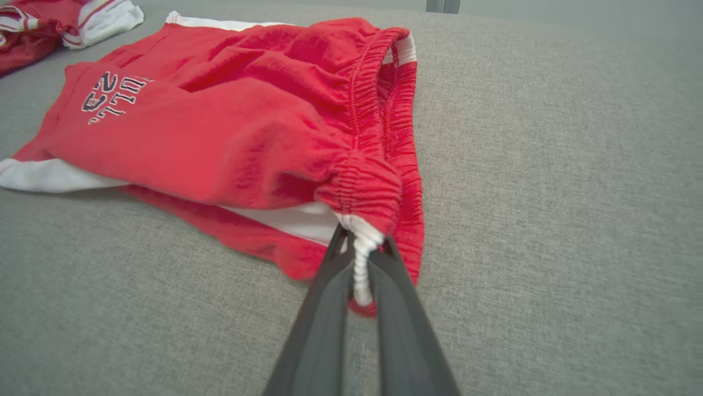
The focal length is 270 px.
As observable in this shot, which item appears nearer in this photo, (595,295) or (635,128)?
(595,295)

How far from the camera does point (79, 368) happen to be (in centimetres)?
12.0

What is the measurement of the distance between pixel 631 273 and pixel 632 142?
0.300 ft

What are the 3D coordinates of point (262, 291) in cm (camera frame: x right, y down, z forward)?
(-4.1, 4.4, 12.6)

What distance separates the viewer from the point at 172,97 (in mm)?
154

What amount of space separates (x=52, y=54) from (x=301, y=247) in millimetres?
426

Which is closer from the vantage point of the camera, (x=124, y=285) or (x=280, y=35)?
(x=124, y=285)

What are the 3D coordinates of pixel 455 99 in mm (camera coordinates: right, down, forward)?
(73, -68, 188)

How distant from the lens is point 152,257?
140mm

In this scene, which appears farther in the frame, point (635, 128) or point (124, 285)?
point (635, 128)

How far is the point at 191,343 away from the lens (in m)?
0.119

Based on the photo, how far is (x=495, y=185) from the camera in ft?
0.482

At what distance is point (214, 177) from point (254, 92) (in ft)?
0.159

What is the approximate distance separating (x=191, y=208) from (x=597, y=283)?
7.95 inches

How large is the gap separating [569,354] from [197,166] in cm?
18.2

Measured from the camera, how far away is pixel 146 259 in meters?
0.140

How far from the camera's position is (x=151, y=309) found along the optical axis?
0.128 metres

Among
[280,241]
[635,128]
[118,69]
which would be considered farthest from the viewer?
[118,69]

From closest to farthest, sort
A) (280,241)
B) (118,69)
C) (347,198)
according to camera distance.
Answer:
1. (347,198)
2. (280,241)
3. (118,69)

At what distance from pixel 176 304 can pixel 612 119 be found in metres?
0.280

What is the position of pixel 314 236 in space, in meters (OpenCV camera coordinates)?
(-0.017, 0.018, 0.125)

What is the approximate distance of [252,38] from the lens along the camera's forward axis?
213 millimetres

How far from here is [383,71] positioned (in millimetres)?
186
